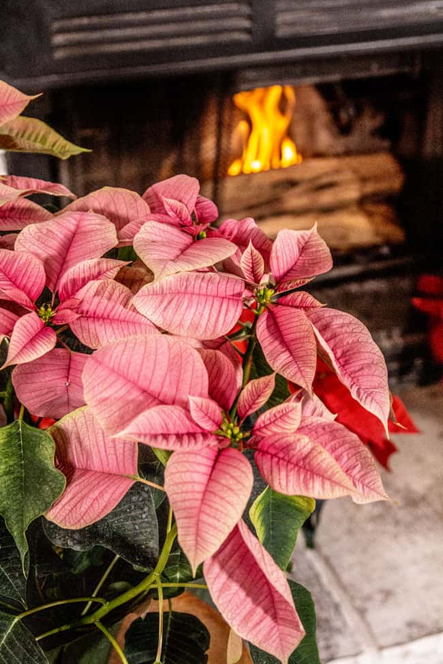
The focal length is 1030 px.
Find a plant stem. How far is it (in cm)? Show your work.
Position in the image: (123, 596)
Edge pixels: (38, 639), (176, 536)
Size in pixels = √((176 - 38)² + (639 - 536)²) = 172 px
Physical size ≈ 15.9 cm
Distance from the camera = focal length × physical size / size in pixels = 1030 × 15.9 / 172 = 95.2 cm
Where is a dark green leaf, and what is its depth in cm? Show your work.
Position in the image: (118, 530)
Edge pixels: (50, 540), (157, 524)
Size in pixels = √((157 - 50)² + (540 - 524)²) = 108 px
Physical size ≈ 9.5 cm
Distance from the camera = focal length × physical size / size in pixels = 1030 × 9.5 / 108 = 90.6 cm
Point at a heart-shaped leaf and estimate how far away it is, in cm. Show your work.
Position in the image: (137, 383)
Edge pixels: (85, 394), (202, 360)
Size in pixels = √((202 - 85)² + (394 - 360)²) = 122 px
Physical size ≈ 9.8 cm
Distance from the camera = focal length × physical size / size in pixels = 1030 × 9.8 / 122 = 82.7 cm
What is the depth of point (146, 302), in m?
0.863
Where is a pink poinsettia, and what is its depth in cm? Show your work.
Position in the image: (220, 436)
Edge pixels: (83, 373), (384, 498)
Size in pixels = √((384 - 83)² + (498 - 373)²) = 326 px
Physical size ≈ 25.8 cm
Distance from the camera = focal length × physical size / size in pixels = 1030 × 25.8 / 326 = 81.5 cm
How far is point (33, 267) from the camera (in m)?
0.907
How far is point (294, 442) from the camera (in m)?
0.823
